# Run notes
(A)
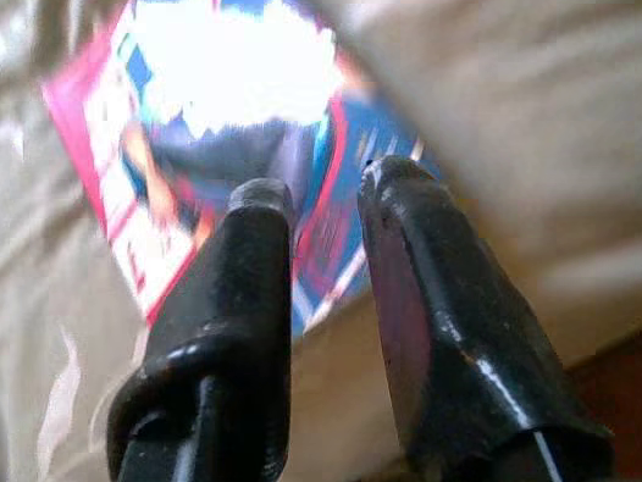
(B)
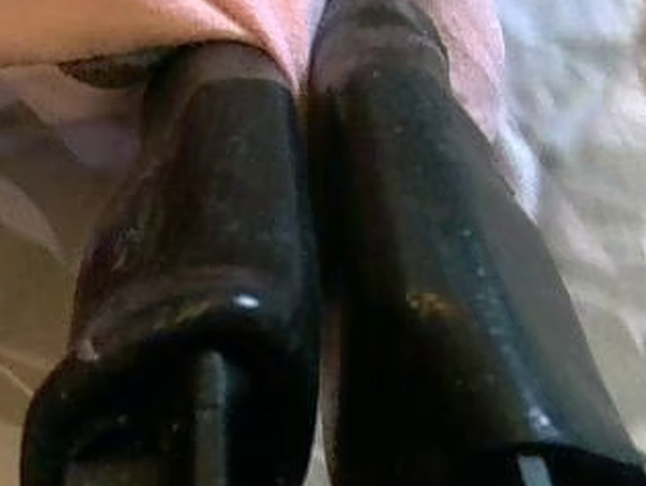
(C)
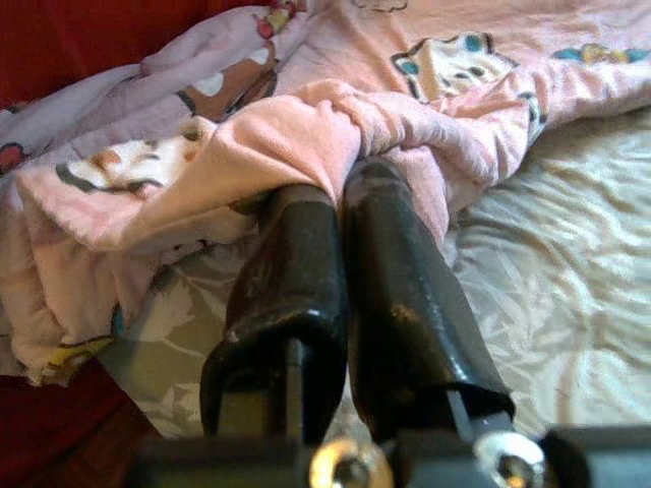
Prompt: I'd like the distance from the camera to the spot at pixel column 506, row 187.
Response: 47.2 centimetres

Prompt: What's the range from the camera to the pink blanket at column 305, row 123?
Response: 8.4 centimetres

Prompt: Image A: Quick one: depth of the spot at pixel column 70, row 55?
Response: 28.5 centimetres

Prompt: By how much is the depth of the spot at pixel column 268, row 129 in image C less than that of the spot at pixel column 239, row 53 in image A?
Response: 15.9 centimetres

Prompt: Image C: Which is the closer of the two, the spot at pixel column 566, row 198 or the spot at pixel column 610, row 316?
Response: the spot at pixel column 610, row 316

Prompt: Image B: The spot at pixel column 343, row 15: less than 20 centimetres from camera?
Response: yes

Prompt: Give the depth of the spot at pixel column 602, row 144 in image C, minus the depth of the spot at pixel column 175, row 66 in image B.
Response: 44.2 centimetres

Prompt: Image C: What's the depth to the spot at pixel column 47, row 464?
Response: 76.9 centimetres

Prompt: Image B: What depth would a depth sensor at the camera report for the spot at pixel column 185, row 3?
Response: 7.4 centimetres

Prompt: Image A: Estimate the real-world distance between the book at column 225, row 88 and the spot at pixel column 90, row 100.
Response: 8.7 centimetres

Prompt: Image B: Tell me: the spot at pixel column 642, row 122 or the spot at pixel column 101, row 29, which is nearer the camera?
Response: the spot at pixel column 101, row 29

